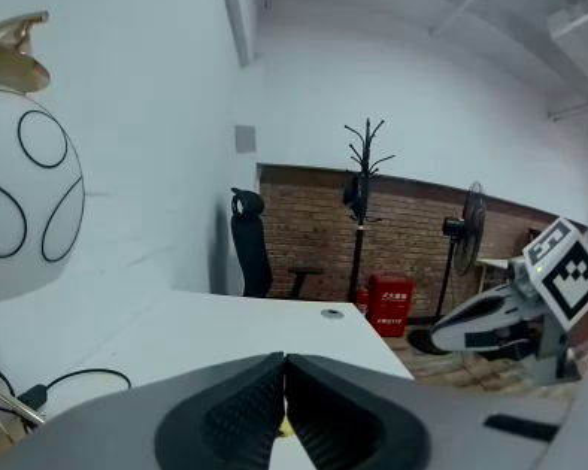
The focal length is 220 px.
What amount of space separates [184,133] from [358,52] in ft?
6.48

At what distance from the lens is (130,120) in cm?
41.2

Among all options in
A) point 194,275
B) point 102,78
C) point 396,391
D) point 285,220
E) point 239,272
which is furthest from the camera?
point 285,220

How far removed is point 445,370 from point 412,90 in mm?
2494

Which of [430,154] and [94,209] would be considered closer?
[94,209]

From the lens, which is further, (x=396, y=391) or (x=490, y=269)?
(x=490, y=269)

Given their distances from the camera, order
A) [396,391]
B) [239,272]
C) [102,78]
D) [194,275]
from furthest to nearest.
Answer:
[239,272] → [194,275] → [102,78] → [396,391]

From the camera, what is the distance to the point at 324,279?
2.11 metres

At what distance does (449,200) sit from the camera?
2.13 metres

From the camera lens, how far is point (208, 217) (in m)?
1.11

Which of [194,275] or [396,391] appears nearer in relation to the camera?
[396,391]

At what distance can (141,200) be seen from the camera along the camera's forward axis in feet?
1.63

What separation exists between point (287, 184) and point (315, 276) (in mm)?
897

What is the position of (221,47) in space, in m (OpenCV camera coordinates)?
(-0.376, -1.015, 0.979)

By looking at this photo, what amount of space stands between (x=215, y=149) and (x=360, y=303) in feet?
5.66

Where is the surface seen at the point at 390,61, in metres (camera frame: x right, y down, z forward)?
(0.935, -1.674, 1.797)

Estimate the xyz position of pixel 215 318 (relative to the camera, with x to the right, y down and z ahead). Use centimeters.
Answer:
(-20.5, 22.0, 54.9)

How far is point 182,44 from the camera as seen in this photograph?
573 mm

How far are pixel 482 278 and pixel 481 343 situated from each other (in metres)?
2.84

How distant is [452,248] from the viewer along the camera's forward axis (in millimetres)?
1754

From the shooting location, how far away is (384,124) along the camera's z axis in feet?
6.06

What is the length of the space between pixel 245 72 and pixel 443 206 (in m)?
2.25

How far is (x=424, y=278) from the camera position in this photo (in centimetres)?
218.3
